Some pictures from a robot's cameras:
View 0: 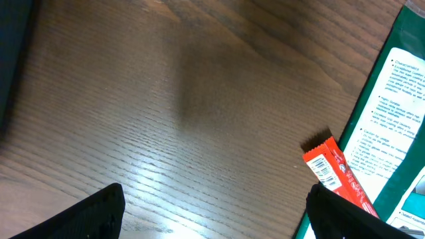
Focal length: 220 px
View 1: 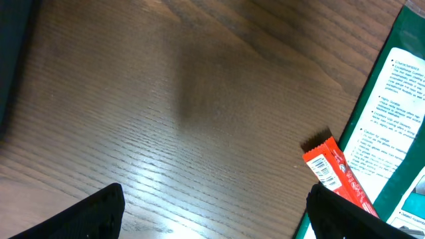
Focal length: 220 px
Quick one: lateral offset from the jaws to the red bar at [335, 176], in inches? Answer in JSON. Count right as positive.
{"right_in": 4.2}
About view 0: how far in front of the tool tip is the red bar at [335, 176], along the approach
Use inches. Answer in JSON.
{"value_in": 3.0}
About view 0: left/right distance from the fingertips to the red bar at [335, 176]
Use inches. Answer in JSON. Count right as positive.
{"right_in": 4.2}
